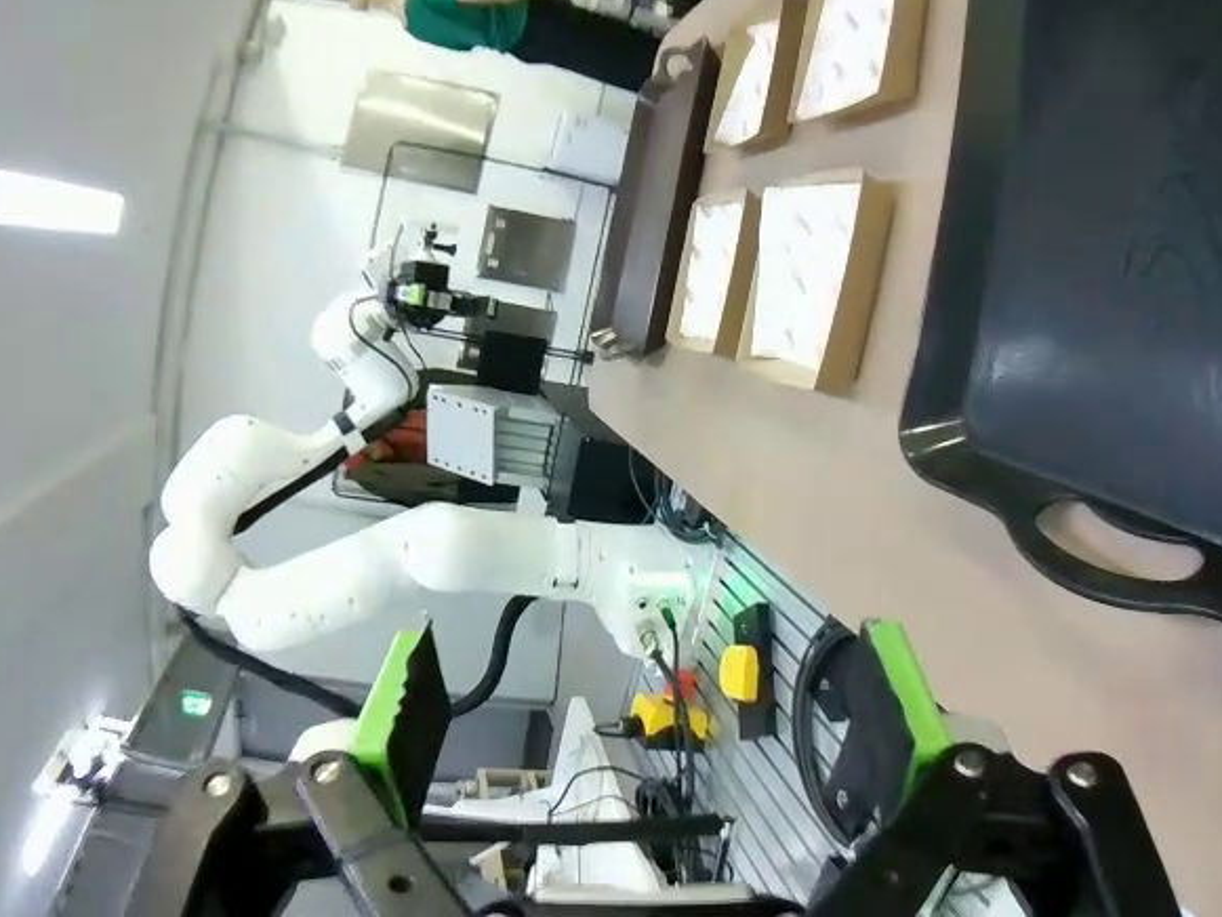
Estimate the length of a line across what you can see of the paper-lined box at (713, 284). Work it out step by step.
Physical size: about 14.6 cm
Edges: (701, 349), (732, 192)
Size in pixels = sqrt((732 - 701)^2 + (349 - 192)^2) = 160 px
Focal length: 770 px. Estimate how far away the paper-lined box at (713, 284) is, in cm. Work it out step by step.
Distance = focal length * physical size / size in pixels = 770 * 14.6 / 160 = 70.3 cm
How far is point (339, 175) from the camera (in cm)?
388.5
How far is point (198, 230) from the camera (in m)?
3.652
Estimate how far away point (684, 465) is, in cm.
74.3
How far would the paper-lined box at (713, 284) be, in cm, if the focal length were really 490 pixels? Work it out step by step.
Distance = focal length * physical size / size in pixels = 490 * 14.6 / 160 = 44.7 cm
